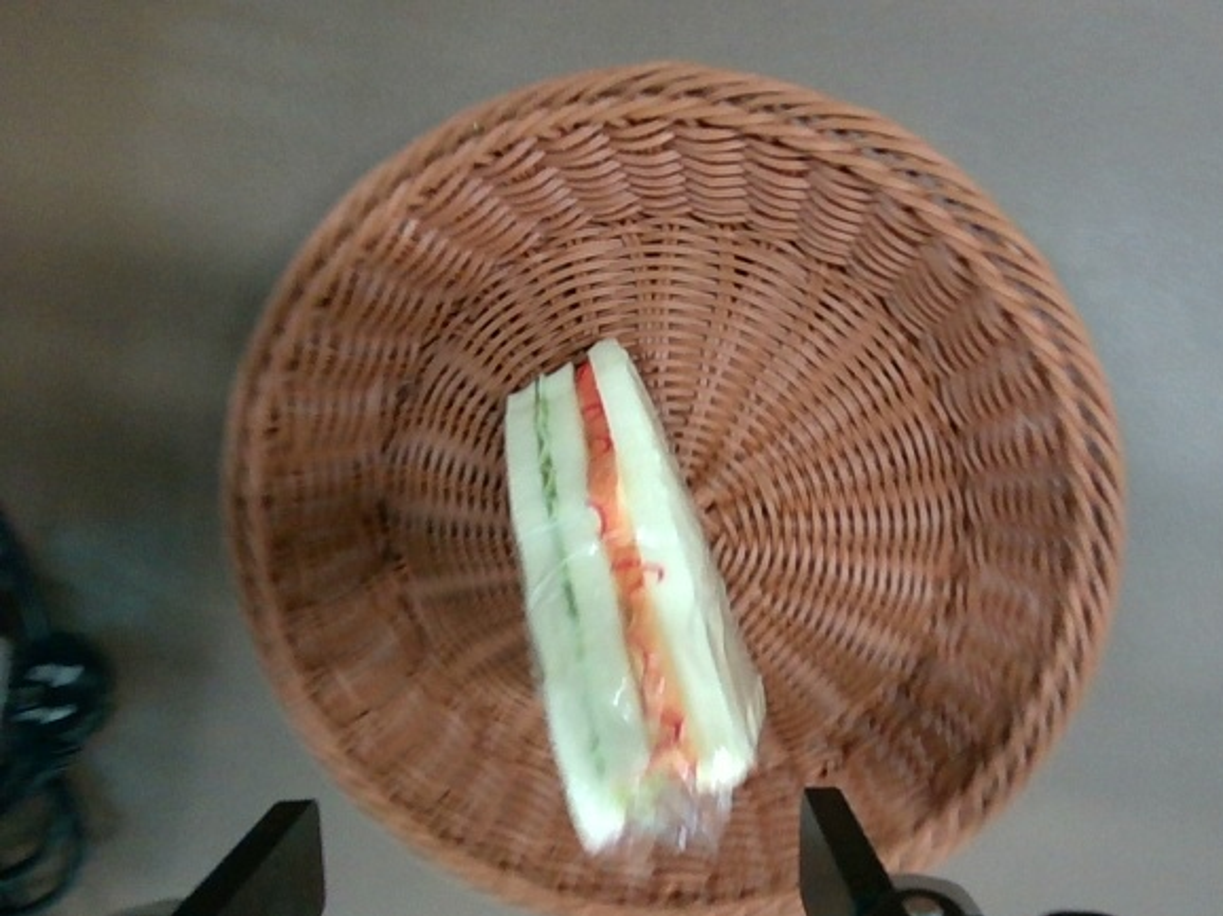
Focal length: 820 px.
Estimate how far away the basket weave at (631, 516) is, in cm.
26.7
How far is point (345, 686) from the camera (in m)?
0.303
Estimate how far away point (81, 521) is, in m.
0.335
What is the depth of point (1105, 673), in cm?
32.2
